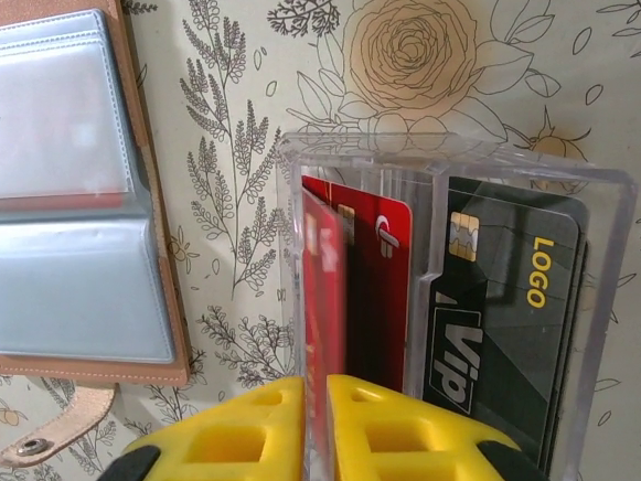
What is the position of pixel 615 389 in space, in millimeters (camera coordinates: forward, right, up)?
(153, 103, -52)

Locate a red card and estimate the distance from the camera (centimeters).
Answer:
(386, 287), 11.1 centimeters

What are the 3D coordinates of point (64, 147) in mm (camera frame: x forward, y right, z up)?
(154, -94, 34)

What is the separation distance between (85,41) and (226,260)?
0.090 meters

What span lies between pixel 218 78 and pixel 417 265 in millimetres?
95

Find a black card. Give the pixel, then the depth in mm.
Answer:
[506, 320], 99 mm

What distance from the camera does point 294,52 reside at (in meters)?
0.139

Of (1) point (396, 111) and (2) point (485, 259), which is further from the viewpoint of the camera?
(1) point (396, 111)

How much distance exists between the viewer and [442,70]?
0.132 metres

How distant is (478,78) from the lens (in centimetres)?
13.1

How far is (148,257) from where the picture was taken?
16.2cm

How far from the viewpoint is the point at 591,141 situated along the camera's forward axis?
13.0cm

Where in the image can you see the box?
(607, 298)

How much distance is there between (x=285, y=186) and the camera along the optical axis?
15.1 cm

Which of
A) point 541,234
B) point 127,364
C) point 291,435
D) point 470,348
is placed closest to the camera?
point 291,435

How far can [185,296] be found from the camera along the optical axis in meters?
0.176

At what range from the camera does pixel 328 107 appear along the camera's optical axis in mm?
142

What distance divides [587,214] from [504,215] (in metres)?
0.016

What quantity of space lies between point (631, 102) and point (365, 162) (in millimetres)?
83

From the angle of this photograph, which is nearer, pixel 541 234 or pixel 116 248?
pixel 541 234
